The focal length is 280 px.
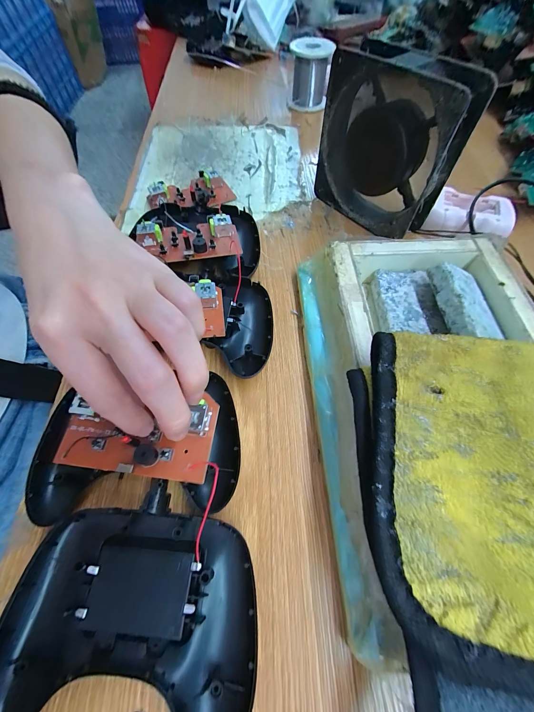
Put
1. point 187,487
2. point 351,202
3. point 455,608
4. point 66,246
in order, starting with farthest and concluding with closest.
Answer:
point 351,202
point 187,487
point 66,246
point 455,608

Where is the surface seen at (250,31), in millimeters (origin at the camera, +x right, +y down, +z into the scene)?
(-31, -615, 527)

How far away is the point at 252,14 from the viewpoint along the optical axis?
0.485m

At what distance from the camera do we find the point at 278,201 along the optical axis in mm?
316

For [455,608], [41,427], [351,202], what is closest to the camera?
[455,608]

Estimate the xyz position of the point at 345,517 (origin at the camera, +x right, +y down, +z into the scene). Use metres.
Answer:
(0.045, 0.093, 0.160)

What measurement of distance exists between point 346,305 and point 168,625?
0.207 meters

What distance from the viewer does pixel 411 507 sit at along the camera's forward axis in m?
0.123

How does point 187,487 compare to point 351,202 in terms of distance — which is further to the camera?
point 351,202

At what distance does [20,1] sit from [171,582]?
9.427 feet

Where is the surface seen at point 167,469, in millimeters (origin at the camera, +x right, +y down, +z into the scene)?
(-59, 68, 165)

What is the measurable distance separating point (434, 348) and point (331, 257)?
11.1cm

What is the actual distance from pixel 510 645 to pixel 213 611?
0.128 m

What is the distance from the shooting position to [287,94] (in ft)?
1.391

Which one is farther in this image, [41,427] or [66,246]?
[41,427]

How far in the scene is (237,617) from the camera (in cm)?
14.6

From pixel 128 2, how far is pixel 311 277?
2787 mm

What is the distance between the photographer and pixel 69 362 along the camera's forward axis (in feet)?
0.403

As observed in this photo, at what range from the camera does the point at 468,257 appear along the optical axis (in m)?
0.227

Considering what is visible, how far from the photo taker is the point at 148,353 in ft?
0.378

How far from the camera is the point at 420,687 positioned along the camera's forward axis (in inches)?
4.25

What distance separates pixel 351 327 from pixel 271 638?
7.13 inches

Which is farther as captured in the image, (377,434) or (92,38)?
(92,38)
